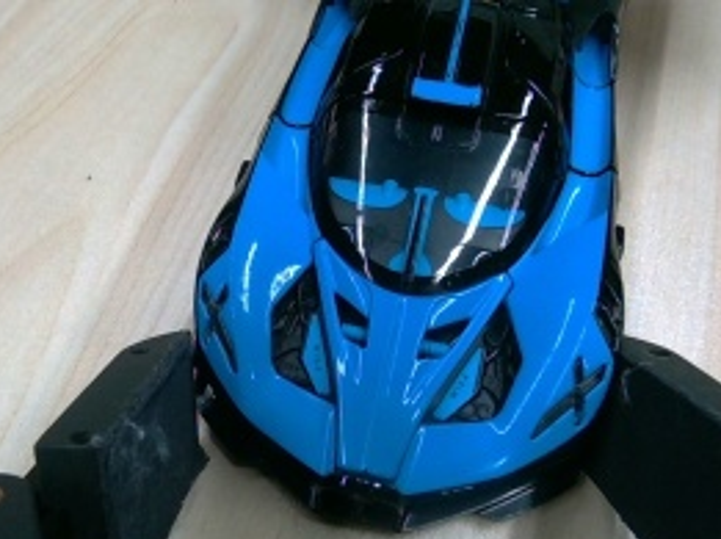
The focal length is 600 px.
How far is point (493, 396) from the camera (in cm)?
8.0
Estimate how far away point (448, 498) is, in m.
0.078
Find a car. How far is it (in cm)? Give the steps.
Location: (407, 283)
Endpoints: (200, 265), (617, 265)
Span in pixels = 617 - 200 = 417 px
Actual span: about 6.1 cm
Distance from the camera = focal length * actual span / span in pixels = 600 * 6.1 / 417 = 8.8 cm
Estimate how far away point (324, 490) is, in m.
0.079
